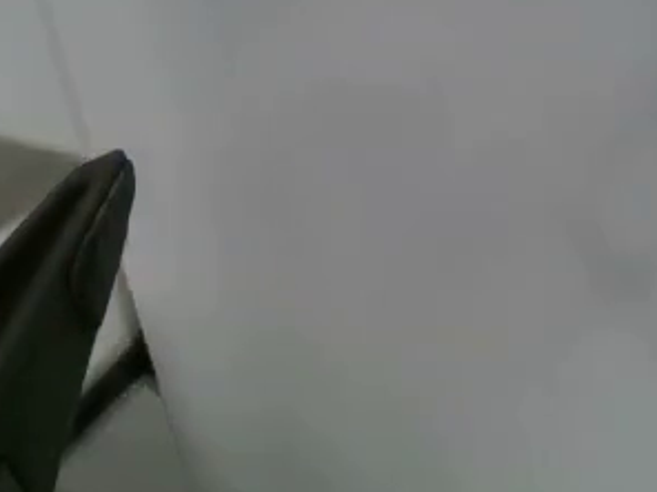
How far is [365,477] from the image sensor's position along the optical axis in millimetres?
538

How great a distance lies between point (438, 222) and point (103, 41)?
0.208 metres

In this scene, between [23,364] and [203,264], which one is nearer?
[23,364]

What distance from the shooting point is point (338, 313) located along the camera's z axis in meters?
0.441

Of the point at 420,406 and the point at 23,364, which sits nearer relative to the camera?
the point at 23,364

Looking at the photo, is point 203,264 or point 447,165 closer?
point 447,165

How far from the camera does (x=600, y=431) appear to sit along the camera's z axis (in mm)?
369

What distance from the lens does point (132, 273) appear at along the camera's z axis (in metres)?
0.525

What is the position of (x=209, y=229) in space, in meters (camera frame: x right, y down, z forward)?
(-0.073, -0.011, 0.451)

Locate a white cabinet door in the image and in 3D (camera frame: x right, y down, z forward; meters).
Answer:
(431,127), at (0.047, -0.055, 0.327)

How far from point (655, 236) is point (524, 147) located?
0.066 metres

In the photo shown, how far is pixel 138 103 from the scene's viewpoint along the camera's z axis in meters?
0.412

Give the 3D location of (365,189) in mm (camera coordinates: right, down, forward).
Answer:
(19, -29, 369)

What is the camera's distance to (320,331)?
0.460 m

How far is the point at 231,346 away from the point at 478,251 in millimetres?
228

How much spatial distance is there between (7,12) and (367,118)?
0.766ft

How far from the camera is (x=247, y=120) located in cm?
37.8

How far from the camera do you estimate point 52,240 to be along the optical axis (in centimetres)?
10.1
